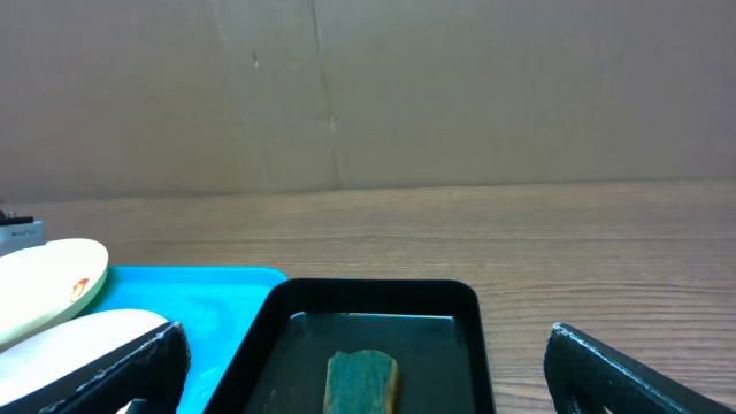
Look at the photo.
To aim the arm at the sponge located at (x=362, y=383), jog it 0cm to the left and 15cm down.
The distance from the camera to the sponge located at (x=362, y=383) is 26cm.
